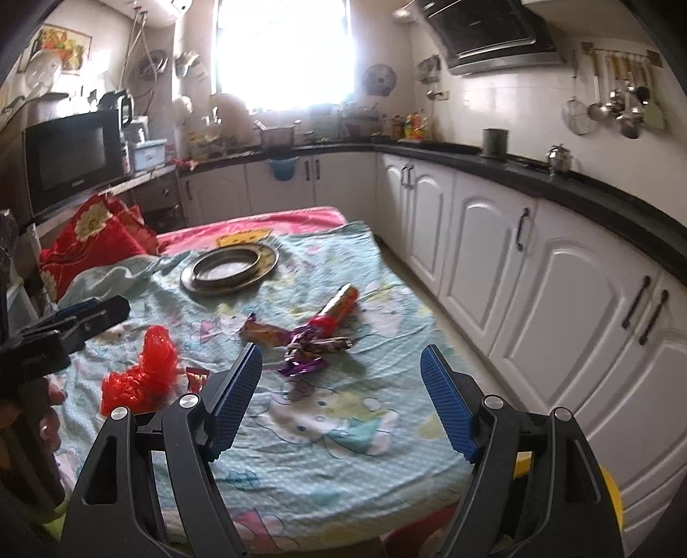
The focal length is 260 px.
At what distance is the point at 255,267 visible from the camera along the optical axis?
1.483 feet

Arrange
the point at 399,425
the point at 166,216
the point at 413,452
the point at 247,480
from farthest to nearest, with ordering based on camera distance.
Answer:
1. the point at 166,216
2. the point at 399,425
3. the point at 413,452
4. the point at 247,480

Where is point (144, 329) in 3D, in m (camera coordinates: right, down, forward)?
(-0.312, 0.075, 0.326)

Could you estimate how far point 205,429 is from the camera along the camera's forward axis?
0.06 m

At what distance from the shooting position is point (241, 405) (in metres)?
0.09

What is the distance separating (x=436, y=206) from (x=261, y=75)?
1.75m

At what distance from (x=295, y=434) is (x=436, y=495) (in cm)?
14.1

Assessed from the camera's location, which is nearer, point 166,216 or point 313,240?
point 313,240

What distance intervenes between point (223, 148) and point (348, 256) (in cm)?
172.0

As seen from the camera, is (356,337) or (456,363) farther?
(356,337)

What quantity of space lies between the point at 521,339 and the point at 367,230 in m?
0.57

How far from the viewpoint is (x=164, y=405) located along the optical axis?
0.740 ft

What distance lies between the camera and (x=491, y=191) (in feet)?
2.30

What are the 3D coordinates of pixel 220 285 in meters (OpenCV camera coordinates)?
(-0.203, 0.007, 0.413)

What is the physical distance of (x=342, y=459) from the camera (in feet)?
0.63

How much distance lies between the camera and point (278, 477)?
175 millimetres

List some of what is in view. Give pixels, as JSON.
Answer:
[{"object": "yellow bin", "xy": [613, 495]}]

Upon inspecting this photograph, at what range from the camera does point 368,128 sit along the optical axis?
6.048ft
